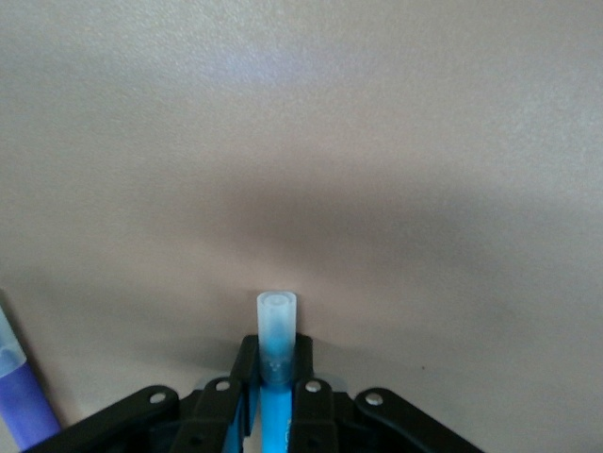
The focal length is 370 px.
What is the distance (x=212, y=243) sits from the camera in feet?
0.477

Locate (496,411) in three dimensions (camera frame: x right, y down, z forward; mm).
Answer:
(90, 86, 169)

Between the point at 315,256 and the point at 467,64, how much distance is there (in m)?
0.089

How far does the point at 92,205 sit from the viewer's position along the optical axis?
0.462 ft

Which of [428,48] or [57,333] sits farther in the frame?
[57,333]

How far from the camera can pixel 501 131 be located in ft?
0.436

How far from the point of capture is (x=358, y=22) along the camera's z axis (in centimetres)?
12.3

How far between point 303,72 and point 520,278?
0.119 m

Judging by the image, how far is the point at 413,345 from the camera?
0.159 metres

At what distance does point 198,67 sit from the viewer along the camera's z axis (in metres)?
0.127

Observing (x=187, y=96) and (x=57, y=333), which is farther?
(x=57, y=333)

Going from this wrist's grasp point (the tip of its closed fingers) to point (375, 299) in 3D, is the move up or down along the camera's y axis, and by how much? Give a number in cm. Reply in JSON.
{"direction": "up", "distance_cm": 3.0}

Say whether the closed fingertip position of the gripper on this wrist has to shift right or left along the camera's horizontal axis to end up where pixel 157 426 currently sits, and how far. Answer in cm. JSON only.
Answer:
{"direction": "left", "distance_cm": 3.1}

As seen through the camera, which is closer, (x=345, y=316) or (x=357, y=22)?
(x=357, y=22)

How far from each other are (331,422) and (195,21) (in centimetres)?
13.2

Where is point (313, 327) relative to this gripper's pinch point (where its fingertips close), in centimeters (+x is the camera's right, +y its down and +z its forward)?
(1.5, -1.7, -0.8)

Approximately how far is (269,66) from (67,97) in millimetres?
74

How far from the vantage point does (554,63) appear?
0.126 meters

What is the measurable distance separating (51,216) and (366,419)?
13.7 cm

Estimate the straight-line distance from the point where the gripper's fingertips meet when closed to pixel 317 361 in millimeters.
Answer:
17

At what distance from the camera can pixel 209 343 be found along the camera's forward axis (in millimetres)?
158

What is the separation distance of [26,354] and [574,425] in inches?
9.99

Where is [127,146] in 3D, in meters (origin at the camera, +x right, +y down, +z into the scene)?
(-0.065, -0.030, 0.134)

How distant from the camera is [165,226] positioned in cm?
14.3

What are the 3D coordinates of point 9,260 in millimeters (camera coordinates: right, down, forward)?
(-120, 13, 147)
